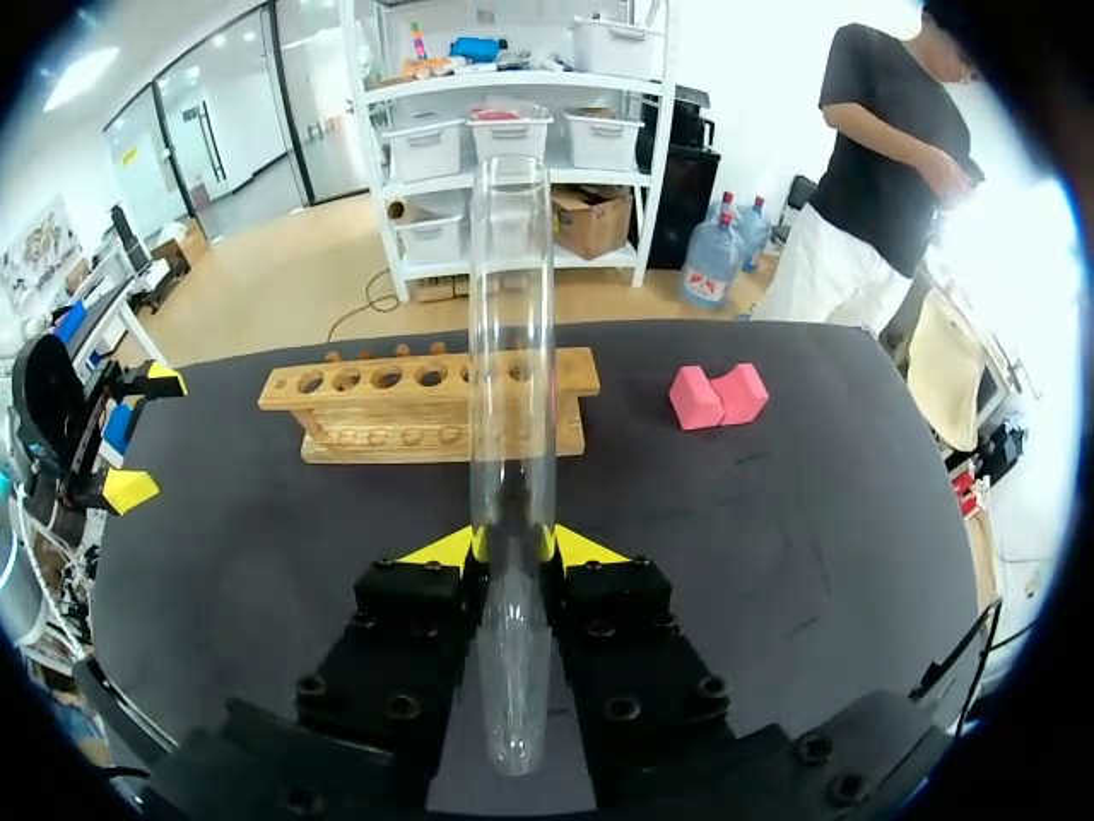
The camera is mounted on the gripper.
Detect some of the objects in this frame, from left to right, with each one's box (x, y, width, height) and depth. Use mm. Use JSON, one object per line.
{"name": "wooden test tube rack", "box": [258, 347, 342, 117], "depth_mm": 273}
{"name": "white metal shelf", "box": [374, 145, 277, 55], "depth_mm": 1269}
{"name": "white plastic storage bin", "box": [385, 115, 78, 68], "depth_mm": 1055}
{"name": "white plastic storage bin", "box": [393, 193, 72, 70], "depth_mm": 1375}
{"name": "white metal shelf", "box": [400, 243, 236, 38], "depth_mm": 1572}
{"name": "cardboard box", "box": [414, 277, 42, 26], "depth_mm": 1647}
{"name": "white plastic storage bin", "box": [467, 115, 87, 47], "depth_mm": 1019}
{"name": "white plastic storage bin", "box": [487, 209, 45, 61], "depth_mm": 99}
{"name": "cardboard box", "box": [552, 185, 80, 75], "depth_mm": 1361}
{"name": "white plastic storage bin", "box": [564, 113, 80, 58], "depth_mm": 1107}
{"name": "pink block", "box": [668, 366, 57, 65], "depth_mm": 273}
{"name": "blue water jug", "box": [682, 209, 63, 99], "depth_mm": 1349}
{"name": "pink block", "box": [709, 363, 60, 63], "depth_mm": 279}
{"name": "blue water jug", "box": [735, 195, 36, 77], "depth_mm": 1548}

